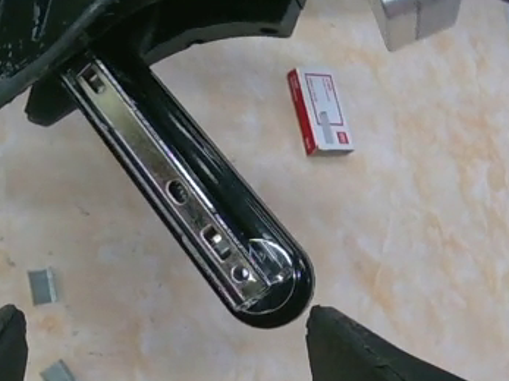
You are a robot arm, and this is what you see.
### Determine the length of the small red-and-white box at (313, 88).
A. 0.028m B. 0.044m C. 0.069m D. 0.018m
C

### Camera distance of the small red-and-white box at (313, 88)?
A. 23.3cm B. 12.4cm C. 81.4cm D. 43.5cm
D

